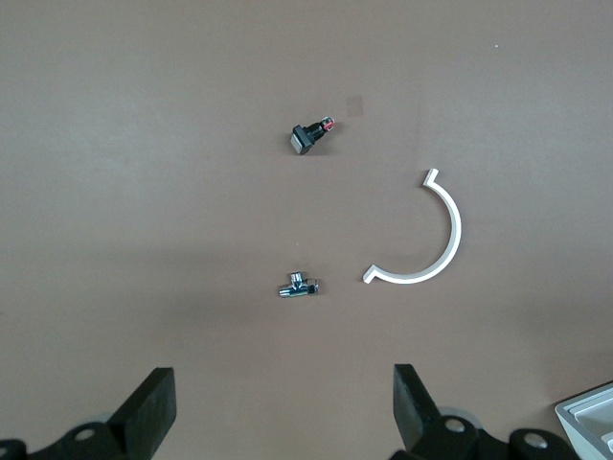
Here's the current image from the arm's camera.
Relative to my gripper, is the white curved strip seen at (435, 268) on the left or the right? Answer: right
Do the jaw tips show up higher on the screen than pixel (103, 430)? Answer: yes
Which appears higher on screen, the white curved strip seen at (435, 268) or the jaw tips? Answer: the white curved strip seen at (435, 268)
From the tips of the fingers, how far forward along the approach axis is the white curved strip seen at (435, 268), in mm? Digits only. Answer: 383
